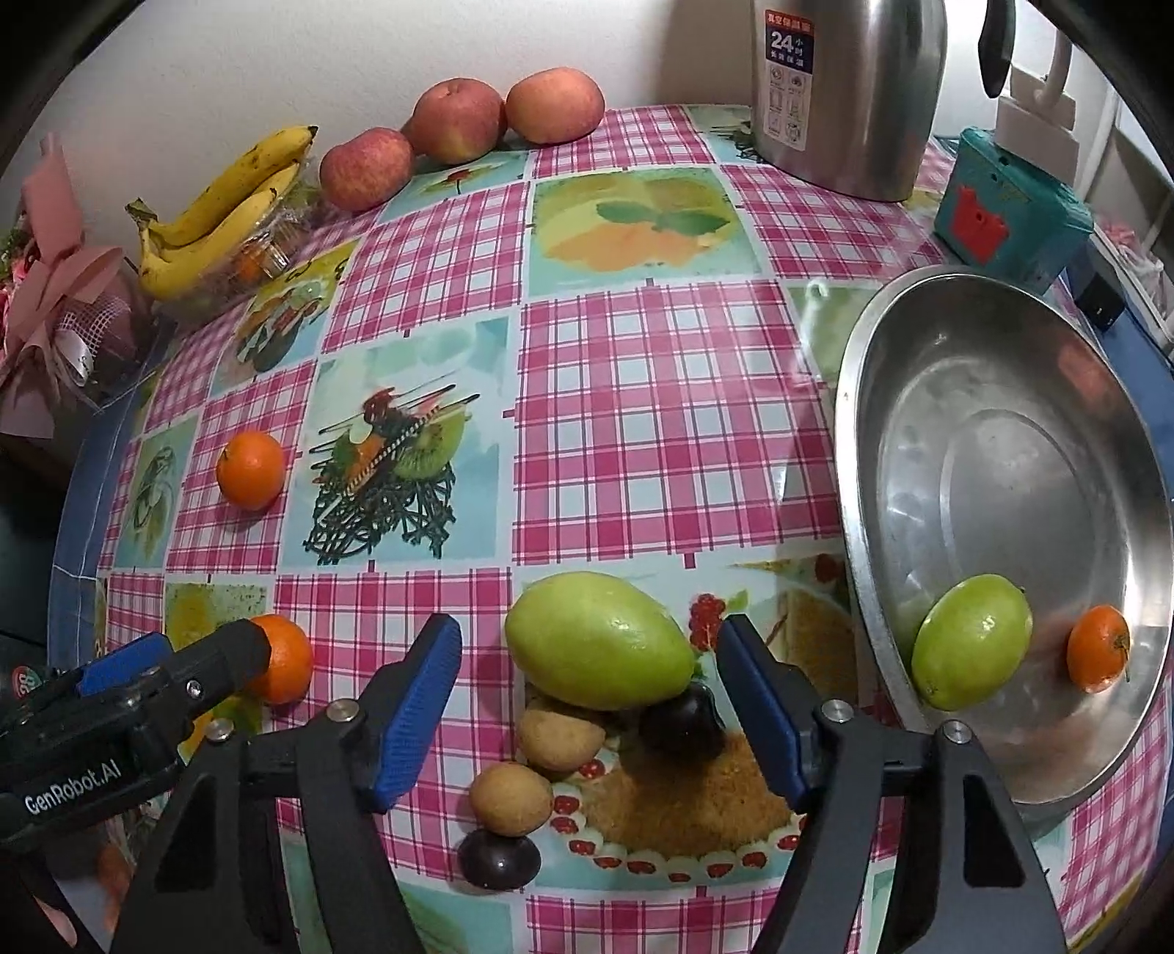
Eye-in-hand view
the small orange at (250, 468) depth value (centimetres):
16.8
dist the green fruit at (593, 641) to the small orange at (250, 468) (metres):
0.176
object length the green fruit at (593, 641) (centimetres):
5.3
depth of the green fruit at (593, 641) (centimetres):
11.2
